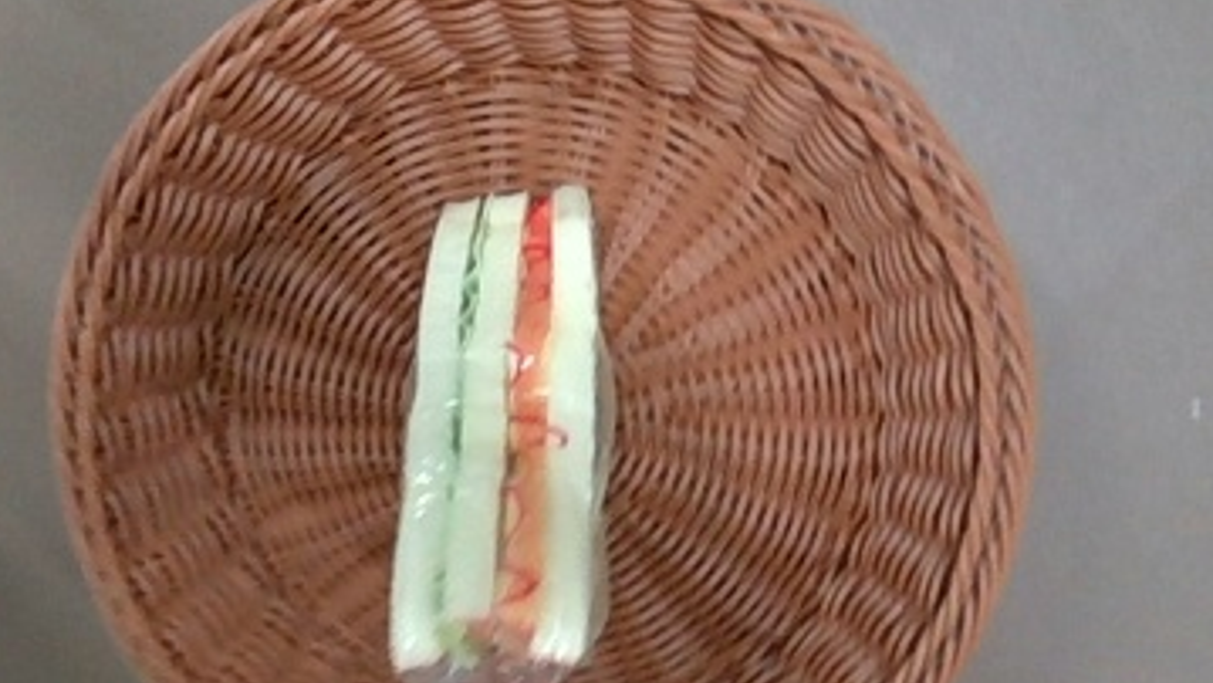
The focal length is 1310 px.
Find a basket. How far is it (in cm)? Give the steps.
Pixel: (812, 319)
Opposite edges: (55, 402), (1028, 402)
Size in pixels = 1028 - 55 = 973 px
Real size ≈ 29.1 cm
Depth = focal length × real size / size in pixels = 1310 × 29.1 / 973 = 39.2 cm
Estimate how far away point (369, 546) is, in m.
0.444
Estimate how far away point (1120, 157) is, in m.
0.406
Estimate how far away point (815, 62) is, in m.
0.357
